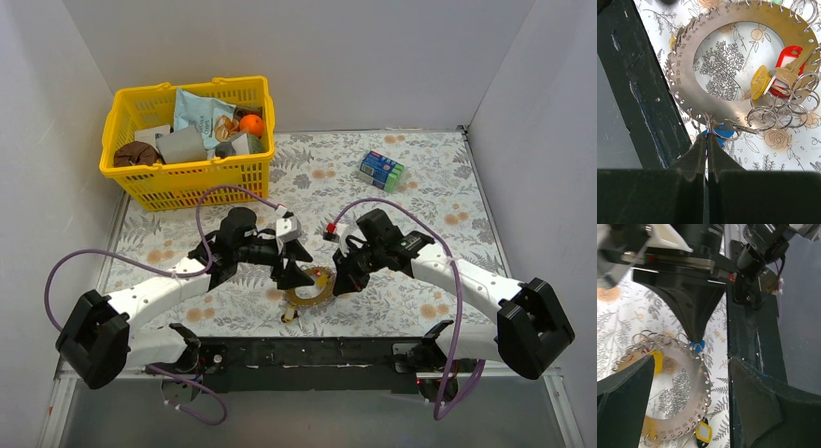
Report the depth value at the spot at x=637, y=425. Measure in centimeters. 10 cm
Range to the spot at x=808, y=310, in centimeters? 48 cm
Work out how far the spot at x=765, y=241 is from the camera's viewpoint. Measure in centimeters. 34 cm
the depth at the spot at x=806, y=327, in centimeters? 45 cm
Between the spot at x=765, y=241 and the spot at x=670, y=253, what's the distance, in centimeters? 26 cm
Give the depth of the spot at x=631, y=418 relative to the camera. Measure in centimeters. 9 cm
Can you see whether the spot at x=670, y=253 or the spot at x=780, y=256 is farther from the camera? the spot at x=780, y=256
